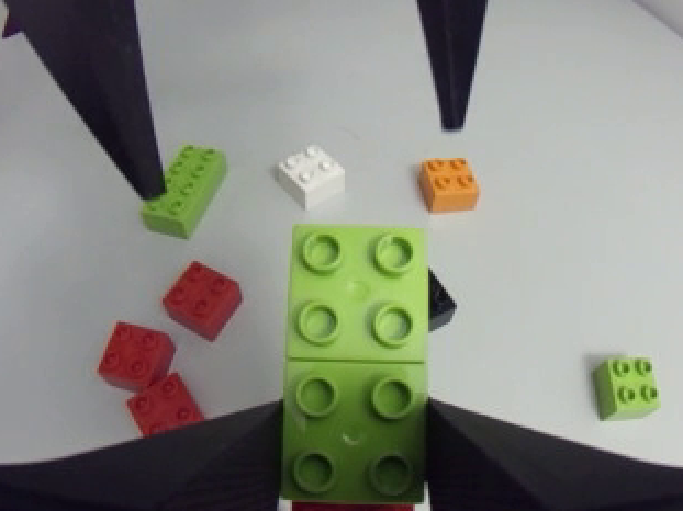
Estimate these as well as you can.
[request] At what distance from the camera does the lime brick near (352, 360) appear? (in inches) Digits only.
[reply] 4.4
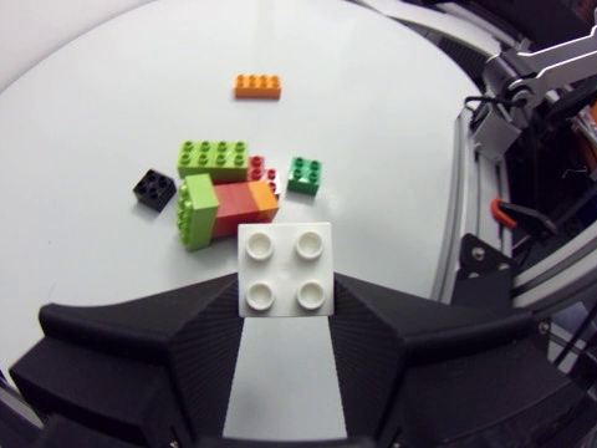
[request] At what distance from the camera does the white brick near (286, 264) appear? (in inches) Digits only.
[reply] 3.7
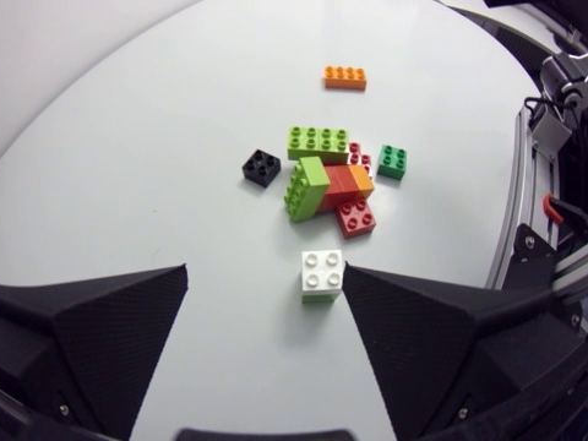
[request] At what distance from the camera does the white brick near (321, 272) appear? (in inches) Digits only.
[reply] 8.1
